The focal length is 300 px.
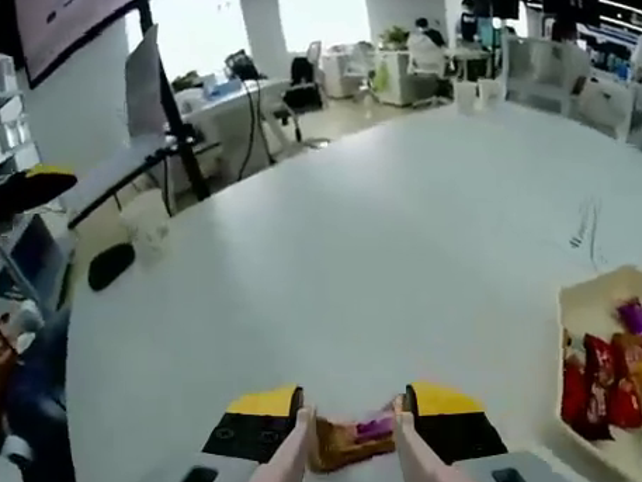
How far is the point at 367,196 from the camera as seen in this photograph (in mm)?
407

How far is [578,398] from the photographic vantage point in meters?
0.123

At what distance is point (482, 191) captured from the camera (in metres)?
0.366

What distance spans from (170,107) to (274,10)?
452.7 cm

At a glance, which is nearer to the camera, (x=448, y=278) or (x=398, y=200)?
(x=448, y=278)

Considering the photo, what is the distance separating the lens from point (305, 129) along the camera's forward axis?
126.87 inches

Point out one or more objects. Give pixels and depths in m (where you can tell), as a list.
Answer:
- container [631,377]
- white desk [434,264]: 0.282 m
- small wrapped snack [353,437]: 0.154 m

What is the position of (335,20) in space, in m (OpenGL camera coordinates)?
(0.118, 3.783, -4.072)

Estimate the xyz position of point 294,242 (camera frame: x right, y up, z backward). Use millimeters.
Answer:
(-32, -2, -356)

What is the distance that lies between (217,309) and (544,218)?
0.403 metres

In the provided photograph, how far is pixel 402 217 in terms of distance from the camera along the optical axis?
0.353 m

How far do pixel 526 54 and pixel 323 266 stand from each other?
6.590 ft

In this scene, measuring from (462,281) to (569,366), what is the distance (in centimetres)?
13.3

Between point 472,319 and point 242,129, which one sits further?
point 242,129

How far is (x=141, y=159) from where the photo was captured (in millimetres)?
475

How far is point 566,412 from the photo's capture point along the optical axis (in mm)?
120

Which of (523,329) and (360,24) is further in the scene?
(360,24)

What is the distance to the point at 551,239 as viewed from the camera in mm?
268
